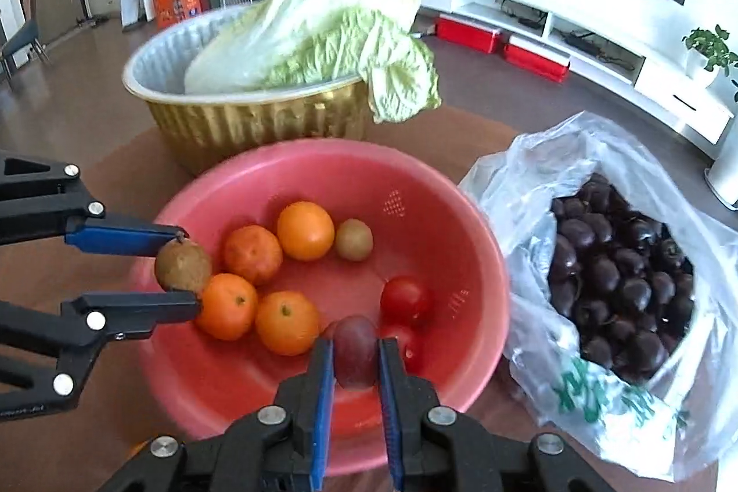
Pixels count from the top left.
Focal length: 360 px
### Moving the orange seen at <302, 226> toward the plum seen at <564, 262>: is that a move to the left or to the right in this view?
Right.

### Is the red bowl seen at <432, 234> sitting left or right of the plum seen at <564, 262> in the photo?
Left.

### Which way along the image's horizontal axis does the red fruit seen at <406, 302> need to go to meet the plum seen at <564, 262>? Reply with left or right.
Right.

### Does the orange seen at <302, 226> span less than 0.02 meters in width?
No.

### Tell me whether the red fruit seen at <406, 302> needs to go down or up in the image to reach the orange seen at <302, 226>.
Up.

